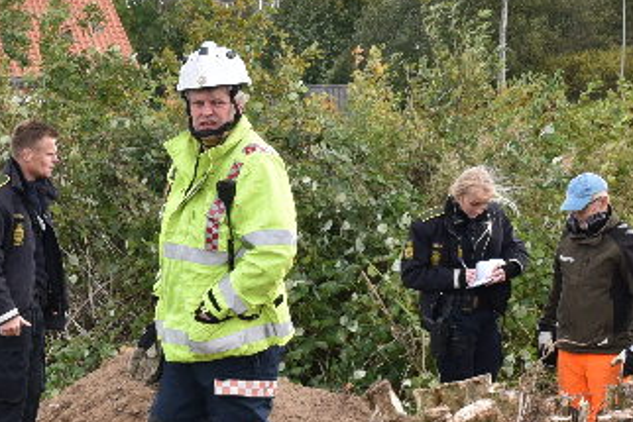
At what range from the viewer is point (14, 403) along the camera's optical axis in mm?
8182

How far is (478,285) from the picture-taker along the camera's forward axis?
28.6ft

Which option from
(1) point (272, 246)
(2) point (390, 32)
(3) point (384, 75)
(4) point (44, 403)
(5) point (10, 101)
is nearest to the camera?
(1) point (272, 246)

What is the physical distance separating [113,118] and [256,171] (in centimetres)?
534

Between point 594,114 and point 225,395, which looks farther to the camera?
point 594,114

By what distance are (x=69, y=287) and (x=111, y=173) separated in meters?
0.97

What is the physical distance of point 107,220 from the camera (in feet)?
37.4

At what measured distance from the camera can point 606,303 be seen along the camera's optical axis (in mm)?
8387

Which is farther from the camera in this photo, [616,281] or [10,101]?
[10,101]

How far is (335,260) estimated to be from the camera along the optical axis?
10511mm

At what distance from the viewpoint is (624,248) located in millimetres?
8358

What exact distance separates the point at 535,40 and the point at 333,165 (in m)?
39.5

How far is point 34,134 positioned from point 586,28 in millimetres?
46234

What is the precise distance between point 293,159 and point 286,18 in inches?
1385

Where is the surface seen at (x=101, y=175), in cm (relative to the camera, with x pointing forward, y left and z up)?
(1133, 169, 28)

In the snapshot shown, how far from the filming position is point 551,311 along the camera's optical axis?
8.85 meters

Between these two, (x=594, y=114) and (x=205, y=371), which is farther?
(x=594, y=114)

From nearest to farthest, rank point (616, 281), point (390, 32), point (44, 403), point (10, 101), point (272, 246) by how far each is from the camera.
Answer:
1. point (272, 246)
2. point (616, 281)
3. point (44, 403)
4. point (10, 101)
5. point (390, 32)

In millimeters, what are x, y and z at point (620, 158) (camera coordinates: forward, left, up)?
(12538, -2557, 440)

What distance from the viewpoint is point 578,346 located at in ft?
27.8

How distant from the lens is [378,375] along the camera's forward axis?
1007 centimetres

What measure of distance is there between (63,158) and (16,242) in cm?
349

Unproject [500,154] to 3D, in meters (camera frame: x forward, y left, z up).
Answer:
(11.10, -1.38, 0.42)
